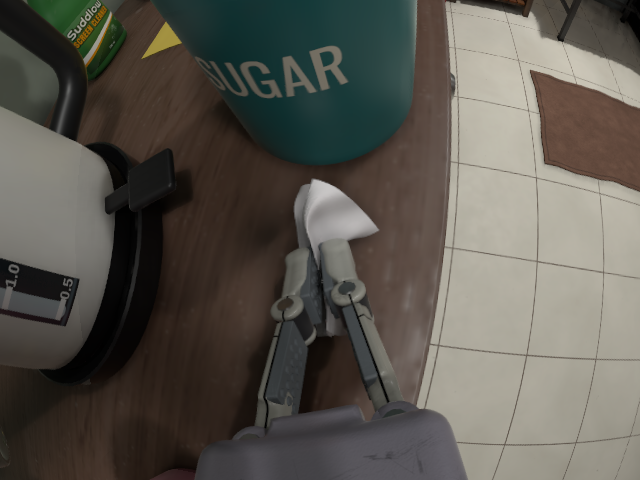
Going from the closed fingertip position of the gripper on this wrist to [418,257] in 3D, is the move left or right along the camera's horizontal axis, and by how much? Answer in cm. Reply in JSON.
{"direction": "right", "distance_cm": 4.6}

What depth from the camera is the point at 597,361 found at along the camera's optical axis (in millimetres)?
696

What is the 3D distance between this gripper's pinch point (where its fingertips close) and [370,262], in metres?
0.030

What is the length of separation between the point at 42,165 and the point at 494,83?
54.12 inches

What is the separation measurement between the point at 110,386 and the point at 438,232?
0.222 meters

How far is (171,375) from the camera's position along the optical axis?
152 mm

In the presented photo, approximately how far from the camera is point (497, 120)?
97.4cm

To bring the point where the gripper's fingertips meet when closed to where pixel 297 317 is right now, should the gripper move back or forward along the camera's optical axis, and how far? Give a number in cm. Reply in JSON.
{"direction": "back", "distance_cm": 2.6}

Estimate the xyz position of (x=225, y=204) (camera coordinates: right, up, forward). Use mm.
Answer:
(-54, 20, 171)

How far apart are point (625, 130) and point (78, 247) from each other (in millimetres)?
1699

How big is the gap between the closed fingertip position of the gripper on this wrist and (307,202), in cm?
3.3

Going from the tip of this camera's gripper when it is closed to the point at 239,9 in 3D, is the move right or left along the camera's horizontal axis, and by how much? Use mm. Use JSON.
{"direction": "left", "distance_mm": 23}

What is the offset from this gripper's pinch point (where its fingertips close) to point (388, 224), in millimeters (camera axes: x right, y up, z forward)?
(33, 23, 21)

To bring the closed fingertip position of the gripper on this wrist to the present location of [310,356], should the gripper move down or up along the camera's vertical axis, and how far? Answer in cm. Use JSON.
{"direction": "down", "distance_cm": 4.0}

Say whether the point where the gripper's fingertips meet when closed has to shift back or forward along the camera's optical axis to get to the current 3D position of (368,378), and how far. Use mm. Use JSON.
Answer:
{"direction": "back", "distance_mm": 58}

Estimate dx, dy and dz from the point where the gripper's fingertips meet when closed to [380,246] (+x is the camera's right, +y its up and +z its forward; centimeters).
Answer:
(2.9, 1.3, 1.9)

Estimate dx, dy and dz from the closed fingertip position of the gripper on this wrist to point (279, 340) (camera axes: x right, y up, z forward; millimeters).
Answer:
(-13, -15, -37)

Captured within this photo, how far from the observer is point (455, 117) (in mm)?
1010

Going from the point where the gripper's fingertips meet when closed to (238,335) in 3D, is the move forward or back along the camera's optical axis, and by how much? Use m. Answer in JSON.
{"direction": "forward", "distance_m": 0.022}

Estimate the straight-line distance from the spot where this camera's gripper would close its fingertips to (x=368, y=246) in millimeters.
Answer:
33
